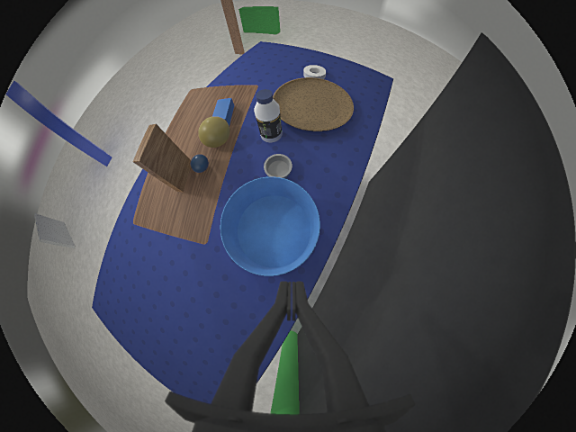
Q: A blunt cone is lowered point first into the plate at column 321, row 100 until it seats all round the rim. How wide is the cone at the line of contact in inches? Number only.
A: 7.9
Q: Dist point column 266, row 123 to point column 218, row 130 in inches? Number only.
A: 4.1
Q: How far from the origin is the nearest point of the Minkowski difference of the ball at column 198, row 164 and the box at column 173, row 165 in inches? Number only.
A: 0.6
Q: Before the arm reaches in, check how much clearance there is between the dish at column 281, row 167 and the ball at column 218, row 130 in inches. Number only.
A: 4.2
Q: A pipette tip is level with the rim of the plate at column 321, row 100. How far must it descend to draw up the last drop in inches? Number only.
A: 0.6
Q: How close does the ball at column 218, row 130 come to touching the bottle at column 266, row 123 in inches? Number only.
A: 2.6
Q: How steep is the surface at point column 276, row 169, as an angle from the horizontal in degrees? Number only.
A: 0
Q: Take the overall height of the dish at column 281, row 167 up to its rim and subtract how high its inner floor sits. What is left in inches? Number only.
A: 0.7
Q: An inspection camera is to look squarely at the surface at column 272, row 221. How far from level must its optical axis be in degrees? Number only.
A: 90
